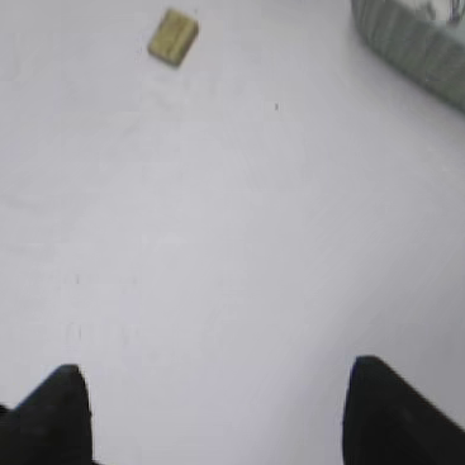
how far do I still have to push forward to be even with the eraser at (174, 36)
In meters, please.
0.328 meters along the approach axis.
What's the horizontal offset of the eraser at (174, 36) from the tool tip in this view (meters)?
It's 0.022 meters left.
In the wrist image, what vertical offset does the eraser at (174, 36) have from the end effector's pointing axis (meters)?
Moving 0.051 meters up aligns it.
